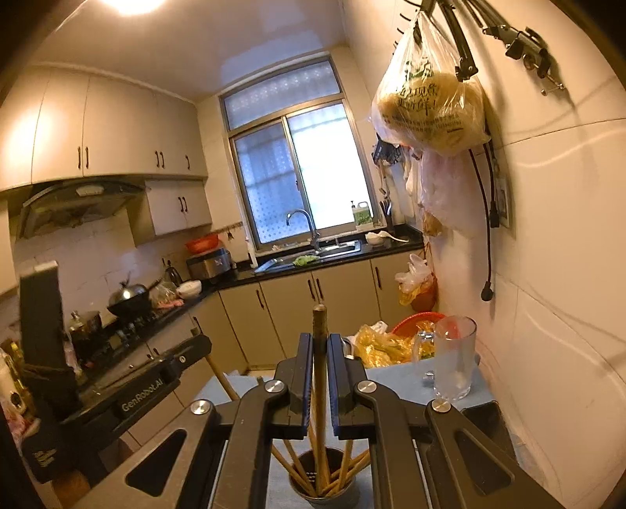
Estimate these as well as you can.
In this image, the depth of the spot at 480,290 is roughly sixty-one centimetres.
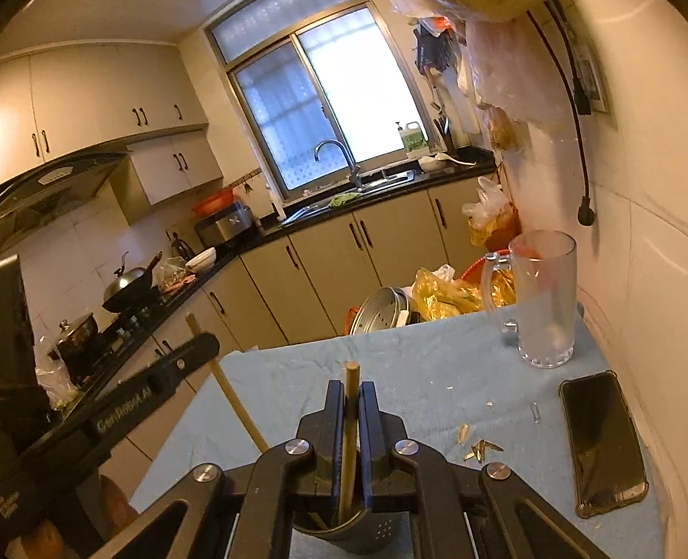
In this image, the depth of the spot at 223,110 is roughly one hundred seventy-nine centimetres.
